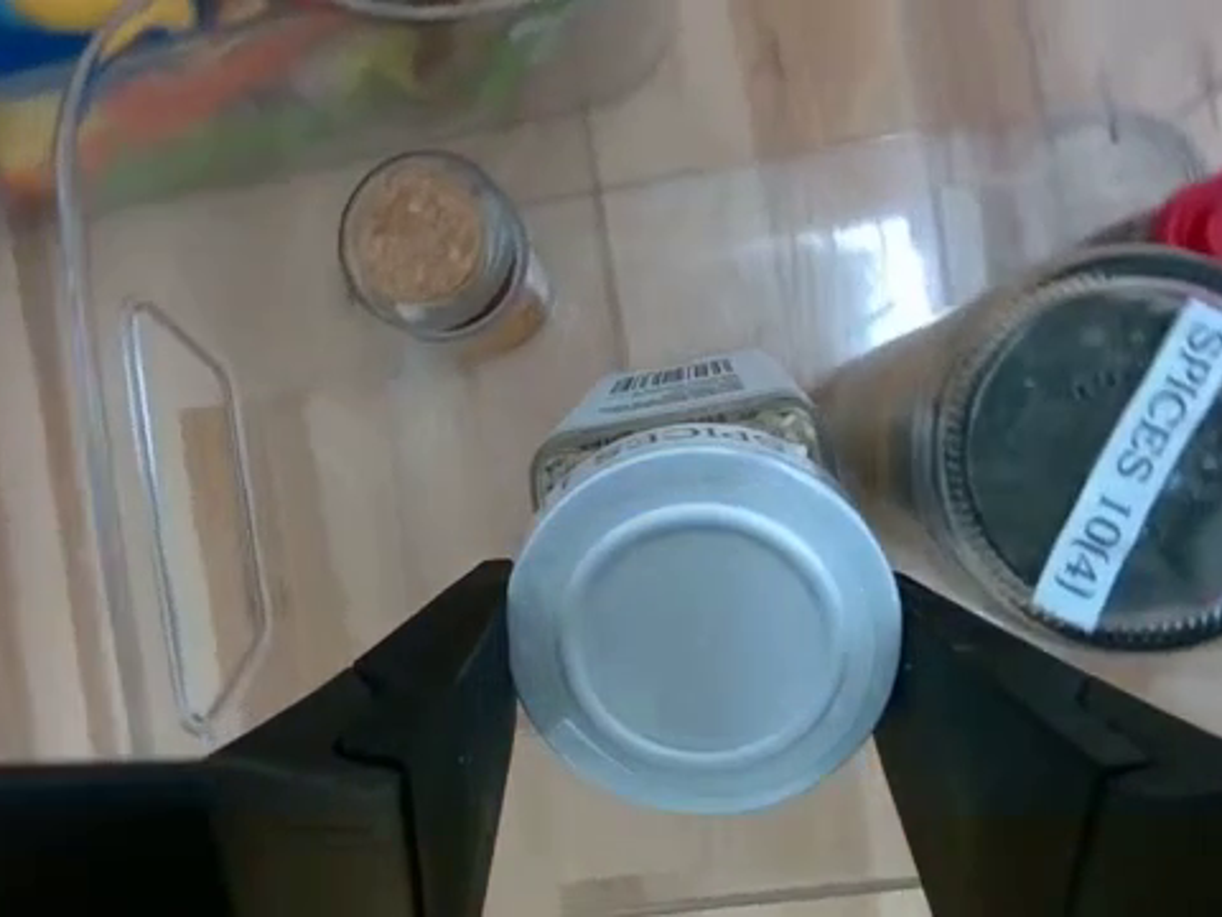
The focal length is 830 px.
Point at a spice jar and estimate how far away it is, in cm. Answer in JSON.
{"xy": [444, 268], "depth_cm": 17.5}
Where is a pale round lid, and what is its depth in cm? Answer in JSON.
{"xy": [703, 594], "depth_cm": 9.1}
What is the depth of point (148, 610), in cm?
24.2
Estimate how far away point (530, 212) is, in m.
0.232
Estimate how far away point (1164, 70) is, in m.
0.217
